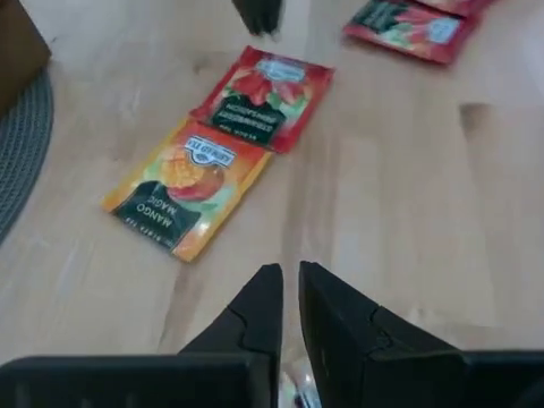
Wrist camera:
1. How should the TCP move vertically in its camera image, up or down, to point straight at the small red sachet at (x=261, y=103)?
Up
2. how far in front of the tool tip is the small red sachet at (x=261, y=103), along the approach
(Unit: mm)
Approx. 133 mm
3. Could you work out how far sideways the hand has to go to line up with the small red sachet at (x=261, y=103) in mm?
Left 5 mm
